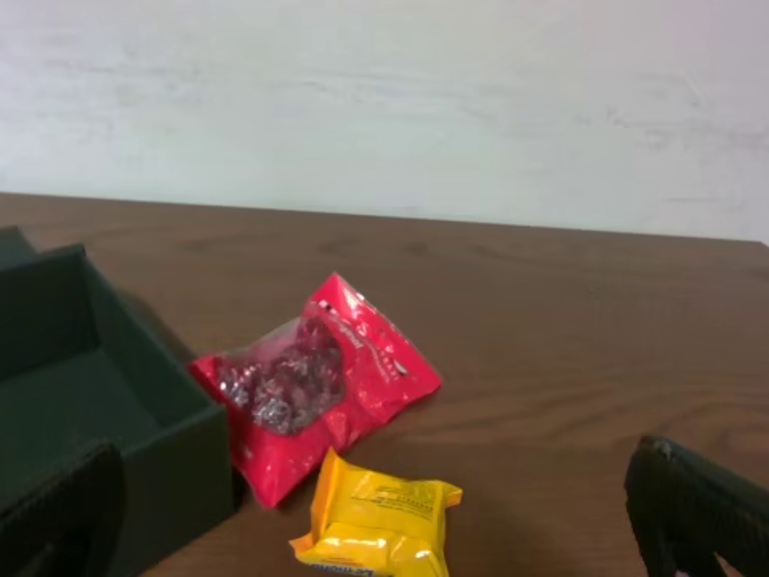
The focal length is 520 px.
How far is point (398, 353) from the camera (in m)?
0.359
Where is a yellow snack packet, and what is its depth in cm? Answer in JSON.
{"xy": [374, 537], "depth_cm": 24.1}
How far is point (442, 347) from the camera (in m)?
0.412
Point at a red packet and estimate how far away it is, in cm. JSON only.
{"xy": [314, 387], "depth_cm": 30.9}
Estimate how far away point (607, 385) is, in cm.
38.9
